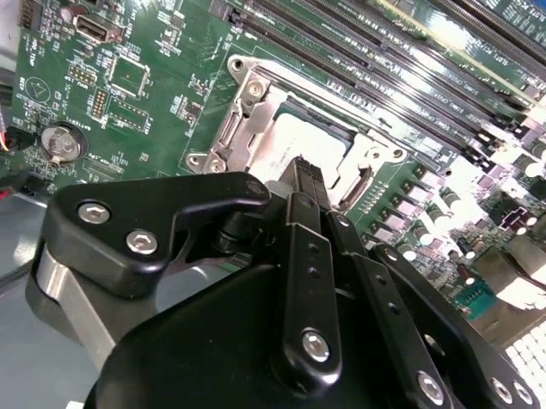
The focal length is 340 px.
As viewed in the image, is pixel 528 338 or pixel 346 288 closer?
pixel 346 288

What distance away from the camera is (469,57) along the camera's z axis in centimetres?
15.5

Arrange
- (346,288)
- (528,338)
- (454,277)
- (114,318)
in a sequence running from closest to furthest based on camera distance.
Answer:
(114,318)
(346,288)
(528,338)
(454,277)

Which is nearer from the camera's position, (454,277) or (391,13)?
(391,13)

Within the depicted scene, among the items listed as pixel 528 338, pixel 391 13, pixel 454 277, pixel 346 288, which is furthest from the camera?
pixel 454 277

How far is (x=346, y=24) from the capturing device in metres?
0.148

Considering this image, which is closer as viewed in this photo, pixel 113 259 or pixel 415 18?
pixel 113 259

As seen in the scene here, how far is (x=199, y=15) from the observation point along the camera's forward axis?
15.0cm

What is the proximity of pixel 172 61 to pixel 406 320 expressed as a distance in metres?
0.148

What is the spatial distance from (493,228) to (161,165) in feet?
0.653

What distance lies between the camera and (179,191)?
3.73 inches

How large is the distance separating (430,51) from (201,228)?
0.131m

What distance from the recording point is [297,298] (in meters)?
0.074

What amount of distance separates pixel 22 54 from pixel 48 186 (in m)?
0.071

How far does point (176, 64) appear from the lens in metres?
0.162

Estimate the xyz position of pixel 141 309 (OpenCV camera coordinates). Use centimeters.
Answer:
(-2.8, 2.2, 7.1)

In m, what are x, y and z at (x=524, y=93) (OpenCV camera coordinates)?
(0.121, -0.053, 0.161)

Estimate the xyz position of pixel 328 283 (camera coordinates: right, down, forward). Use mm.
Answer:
(14, 19, 84)

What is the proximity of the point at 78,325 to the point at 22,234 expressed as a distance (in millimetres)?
139

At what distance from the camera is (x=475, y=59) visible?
156 millimetres

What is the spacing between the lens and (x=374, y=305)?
0.084m

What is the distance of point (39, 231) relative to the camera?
181 mm

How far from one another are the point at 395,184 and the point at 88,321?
166 millimetres
